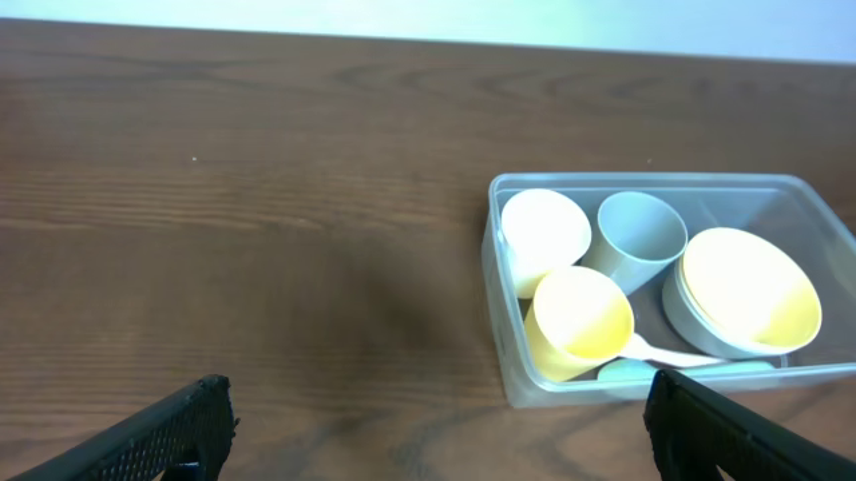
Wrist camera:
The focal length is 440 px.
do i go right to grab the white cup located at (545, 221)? yep
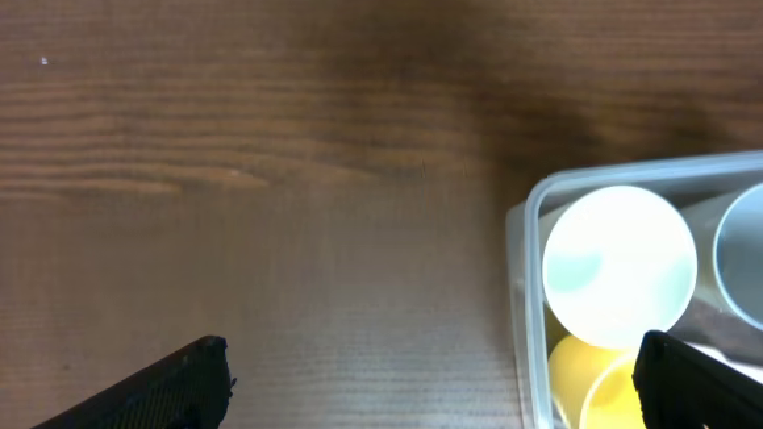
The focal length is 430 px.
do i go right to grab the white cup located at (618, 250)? yep
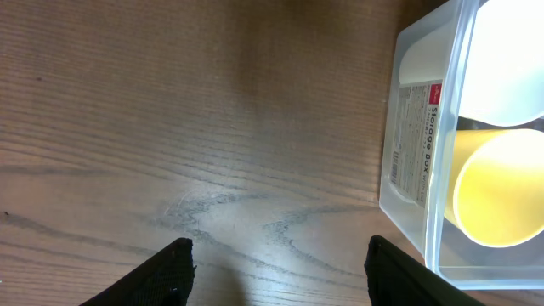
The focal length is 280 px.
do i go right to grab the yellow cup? yep
